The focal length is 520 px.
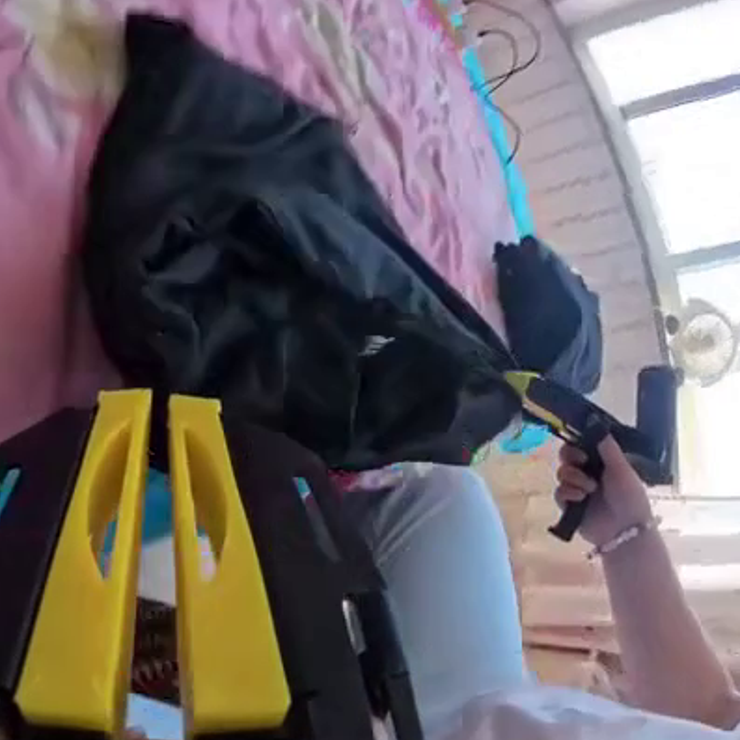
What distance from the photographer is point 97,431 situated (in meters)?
0.093

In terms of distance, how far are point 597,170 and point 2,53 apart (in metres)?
2.316

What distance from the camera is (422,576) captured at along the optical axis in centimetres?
60.7

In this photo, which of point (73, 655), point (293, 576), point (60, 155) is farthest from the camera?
point (60, 155)

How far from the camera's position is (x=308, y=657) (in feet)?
0.219

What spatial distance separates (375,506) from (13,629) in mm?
704

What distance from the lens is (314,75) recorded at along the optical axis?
53.8 cm

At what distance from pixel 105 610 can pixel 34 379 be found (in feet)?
0.626

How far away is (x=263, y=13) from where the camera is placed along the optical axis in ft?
1.567

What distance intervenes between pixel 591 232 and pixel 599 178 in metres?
0.231

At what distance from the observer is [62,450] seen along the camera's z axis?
0.278ft

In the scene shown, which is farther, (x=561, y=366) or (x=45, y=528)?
(x=561, y=366)

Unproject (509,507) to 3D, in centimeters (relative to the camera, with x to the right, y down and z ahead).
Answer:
(60.4, 55.1, 218.5)

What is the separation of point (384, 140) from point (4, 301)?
55.8 cm

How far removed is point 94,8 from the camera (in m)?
0.260

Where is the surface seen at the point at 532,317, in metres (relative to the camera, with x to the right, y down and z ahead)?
(0.312, -0.097, 1.011)

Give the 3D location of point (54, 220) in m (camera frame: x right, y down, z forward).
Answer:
(-0.150, -0.078, 0.221)

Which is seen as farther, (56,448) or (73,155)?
(73,155)

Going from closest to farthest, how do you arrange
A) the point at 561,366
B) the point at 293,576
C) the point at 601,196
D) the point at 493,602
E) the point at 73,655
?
1. the point at 73,655
2. the point at 293,576
3. the point at 493,602
4. the point at 561,366
5. the point at 601,196

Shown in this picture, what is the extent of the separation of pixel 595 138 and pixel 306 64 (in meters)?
1.988

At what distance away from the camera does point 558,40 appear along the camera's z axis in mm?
2139

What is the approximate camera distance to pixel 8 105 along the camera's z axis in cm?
20.1

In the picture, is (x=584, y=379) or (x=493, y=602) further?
(x=584, y=379)
